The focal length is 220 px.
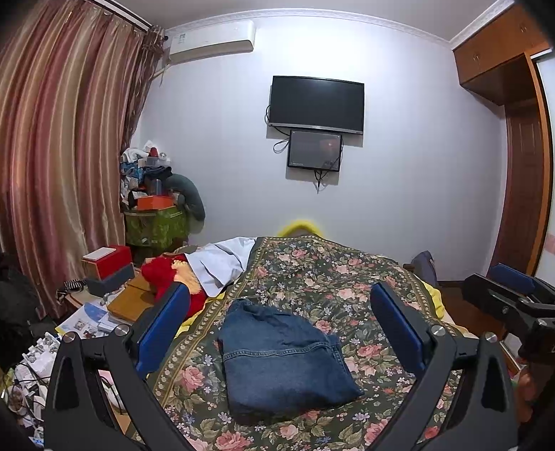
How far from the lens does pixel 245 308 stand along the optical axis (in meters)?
0.489

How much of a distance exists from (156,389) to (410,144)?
80.33 inches

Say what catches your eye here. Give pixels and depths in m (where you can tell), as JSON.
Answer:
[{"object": "wardrobe", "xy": [521, 152]}, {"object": "white garment", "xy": [222, 262], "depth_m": 0.838}, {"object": "cluttered side table", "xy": [112, 277], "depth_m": 0.827}, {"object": "curtains", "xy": [58, 152]}, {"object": "floral bedspread", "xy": [336, 277]}, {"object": "red plush toy", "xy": [165, 277], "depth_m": 0.638}]

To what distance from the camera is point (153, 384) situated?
0.986 feet

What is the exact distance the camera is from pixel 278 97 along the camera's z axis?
148.6cm

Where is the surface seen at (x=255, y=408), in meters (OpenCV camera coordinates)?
(-0.039, 0.308, 0.271)

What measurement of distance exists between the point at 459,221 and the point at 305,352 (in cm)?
203.7

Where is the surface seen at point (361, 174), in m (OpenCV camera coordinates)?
(0.654, -0.398, 1.605)

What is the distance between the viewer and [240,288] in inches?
27.92

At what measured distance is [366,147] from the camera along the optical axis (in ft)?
5.072

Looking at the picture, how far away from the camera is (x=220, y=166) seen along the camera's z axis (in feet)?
5.712

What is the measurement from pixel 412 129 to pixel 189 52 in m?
2.110

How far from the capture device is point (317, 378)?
1.036ft

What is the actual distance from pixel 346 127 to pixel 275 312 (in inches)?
57.45

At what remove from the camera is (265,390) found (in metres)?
0.291

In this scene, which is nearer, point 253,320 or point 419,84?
point 253,320
